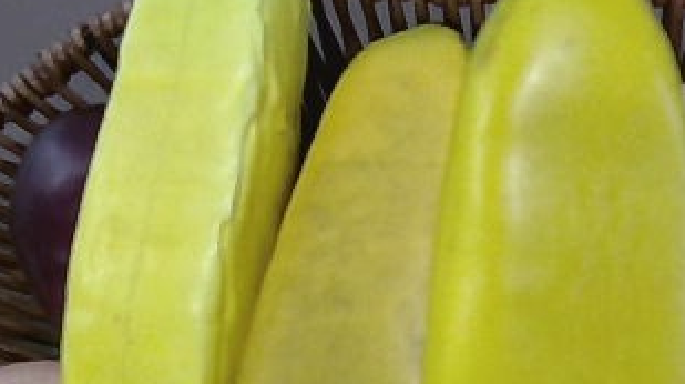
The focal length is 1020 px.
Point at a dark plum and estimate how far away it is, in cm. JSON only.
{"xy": [49, 183], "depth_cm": 23.9}
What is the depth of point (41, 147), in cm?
24.4
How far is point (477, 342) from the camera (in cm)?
13.0
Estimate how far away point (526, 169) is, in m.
0.13
